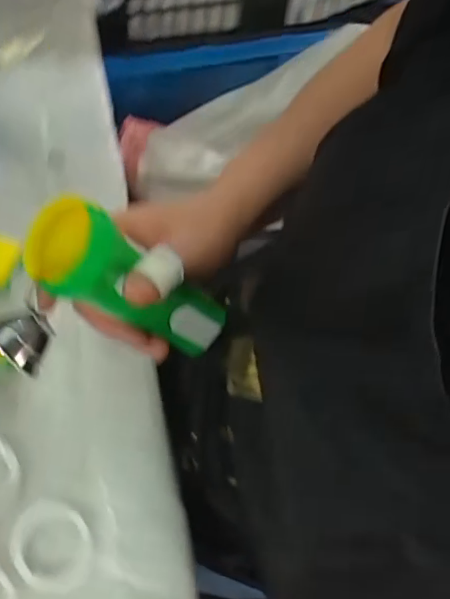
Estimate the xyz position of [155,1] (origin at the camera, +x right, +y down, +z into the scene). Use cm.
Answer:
(-13.2, -48.8, 94.1)

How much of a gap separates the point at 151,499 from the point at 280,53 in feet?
3.10

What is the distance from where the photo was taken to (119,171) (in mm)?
524

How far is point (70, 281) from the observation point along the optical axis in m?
0.26

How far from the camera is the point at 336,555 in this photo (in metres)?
0.22

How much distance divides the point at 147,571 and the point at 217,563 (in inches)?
6.58

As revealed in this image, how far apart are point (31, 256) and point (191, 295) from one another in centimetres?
11.7

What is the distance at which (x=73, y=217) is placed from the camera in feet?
0.84

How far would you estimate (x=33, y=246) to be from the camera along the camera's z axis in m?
0.26

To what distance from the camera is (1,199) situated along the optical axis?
0.50m

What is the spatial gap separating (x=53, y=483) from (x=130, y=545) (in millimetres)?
69

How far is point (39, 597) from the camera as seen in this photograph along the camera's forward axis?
0.28m

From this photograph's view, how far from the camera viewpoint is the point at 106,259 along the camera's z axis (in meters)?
0.27

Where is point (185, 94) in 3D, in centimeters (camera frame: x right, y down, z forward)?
(-9.5, -39.3, 109.0)

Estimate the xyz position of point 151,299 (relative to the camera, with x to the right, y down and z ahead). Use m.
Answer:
(-0.042, 0.002, 0.272)

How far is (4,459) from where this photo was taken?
32.1 cm
